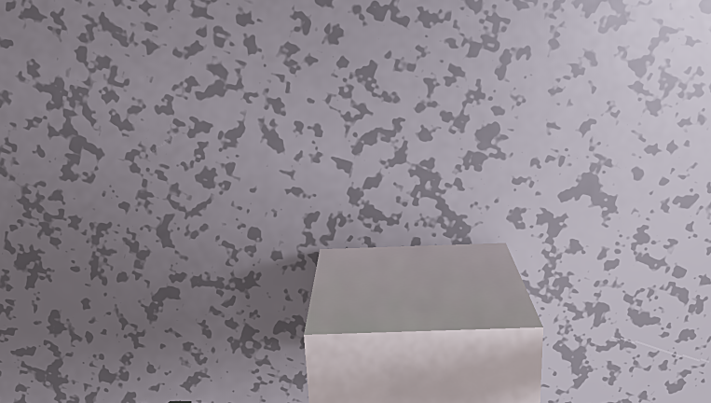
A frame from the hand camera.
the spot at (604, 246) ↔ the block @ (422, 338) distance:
59 millimetres.
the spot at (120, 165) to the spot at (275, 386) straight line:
65 millimetres.
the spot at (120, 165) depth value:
161 millimetres.
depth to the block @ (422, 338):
129 millimetres.
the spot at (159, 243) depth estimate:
167 millimetres.
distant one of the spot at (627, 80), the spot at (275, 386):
The spot at (275, 386).
